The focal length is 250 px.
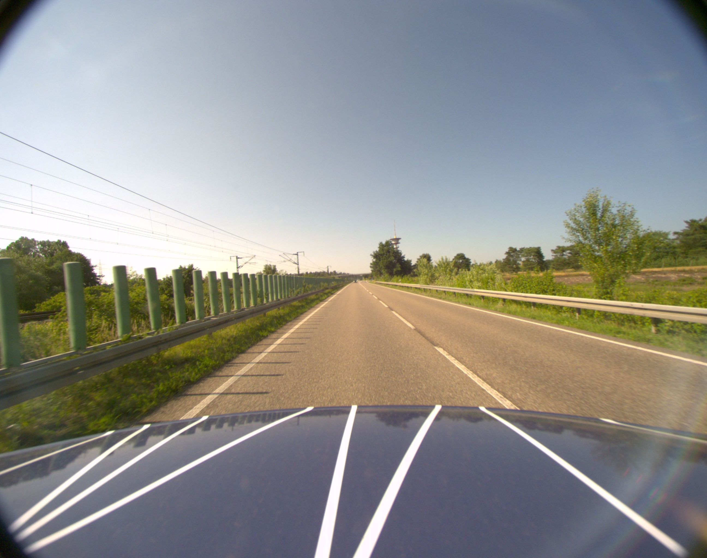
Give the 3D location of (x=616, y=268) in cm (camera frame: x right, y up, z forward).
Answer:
(917, 46, 870)

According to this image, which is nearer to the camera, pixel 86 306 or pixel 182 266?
pixel 86 306

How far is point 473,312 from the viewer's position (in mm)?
10855

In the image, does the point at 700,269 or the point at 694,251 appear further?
the point at 694,251

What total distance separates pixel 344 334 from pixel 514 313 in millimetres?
7031

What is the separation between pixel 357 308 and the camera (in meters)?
14.0

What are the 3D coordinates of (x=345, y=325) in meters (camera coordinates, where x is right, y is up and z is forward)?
(-0.35, -1.59, 9.10)

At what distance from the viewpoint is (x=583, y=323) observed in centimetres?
780

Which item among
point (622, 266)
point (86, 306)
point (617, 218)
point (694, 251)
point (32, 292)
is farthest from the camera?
point (694, 251)

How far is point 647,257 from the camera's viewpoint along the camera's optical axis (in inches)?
307

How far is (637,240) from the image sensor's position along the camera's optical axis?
8.27m

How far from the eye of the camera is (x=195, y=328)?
5.87 metres

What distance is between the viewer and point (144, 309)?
462 centimetres

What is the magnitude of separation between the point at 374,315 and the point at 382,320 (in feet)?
3.78

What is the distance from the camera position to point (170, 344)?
457 centimetres

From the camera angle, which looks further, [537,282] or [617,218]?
[537,282]

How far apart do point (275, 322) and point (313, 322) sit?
1.46 metres

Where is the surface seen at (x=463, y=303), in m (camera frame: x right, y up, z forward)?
(6.17, -1.24, 14.09)

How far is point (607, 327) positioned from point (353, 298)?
52.8ft

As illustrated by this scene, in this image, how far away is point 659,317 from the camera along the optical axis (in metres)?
5.62

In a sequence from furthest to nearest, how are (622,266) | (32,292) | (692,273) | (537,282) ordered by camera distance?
(32,292)
(692,273)
(537,282)
(622,266)

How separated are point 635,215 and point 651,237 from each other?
1.14 meters

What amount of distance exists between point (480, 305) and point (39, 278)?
103457 mm
